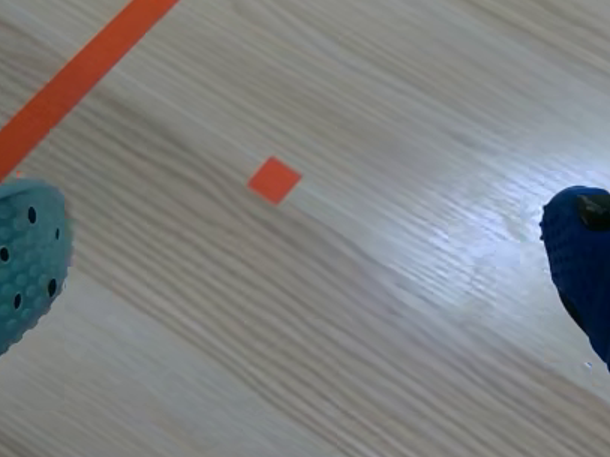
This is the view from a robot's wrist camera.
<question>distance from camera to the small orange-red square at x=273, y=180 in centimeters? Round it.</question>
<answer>30</answer>
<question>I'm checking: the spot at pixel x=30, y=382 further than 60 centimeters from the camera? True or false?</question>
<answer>false</answer>
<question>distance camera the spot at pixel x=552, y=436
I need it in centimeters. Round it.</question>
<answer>27</answer>
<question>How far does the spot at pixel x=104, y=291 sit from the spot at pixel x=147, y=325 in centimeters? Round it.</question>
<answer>3</answer>
